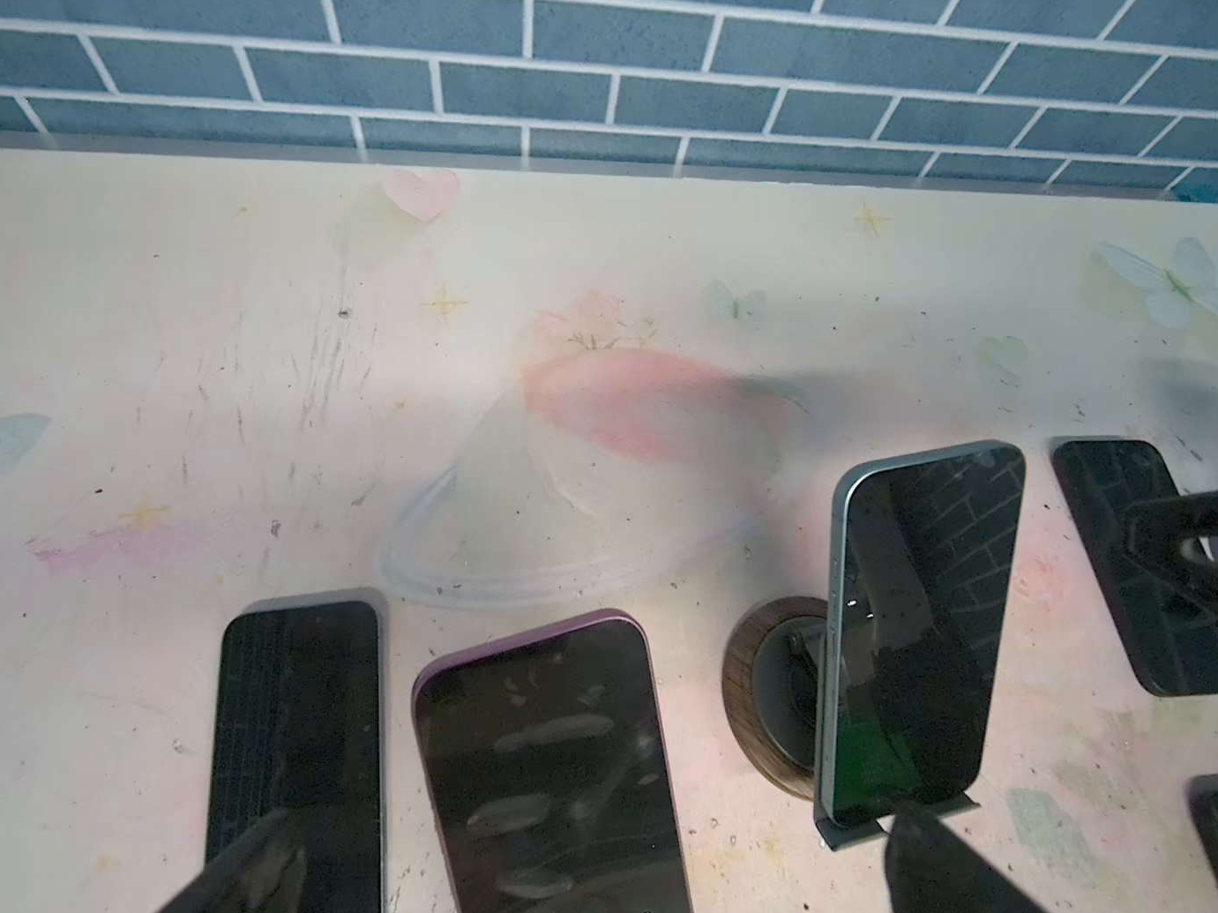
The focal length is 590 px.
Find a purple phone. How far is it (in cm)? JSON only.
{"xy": [544, 784], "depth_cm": 17.7}
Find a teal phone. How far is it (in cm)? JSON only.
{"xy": [919, 628], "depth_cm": 22.2}
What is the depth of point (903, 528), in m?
0.208
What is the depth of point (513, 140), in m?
0.462
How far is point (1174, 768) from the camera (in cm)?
31.6
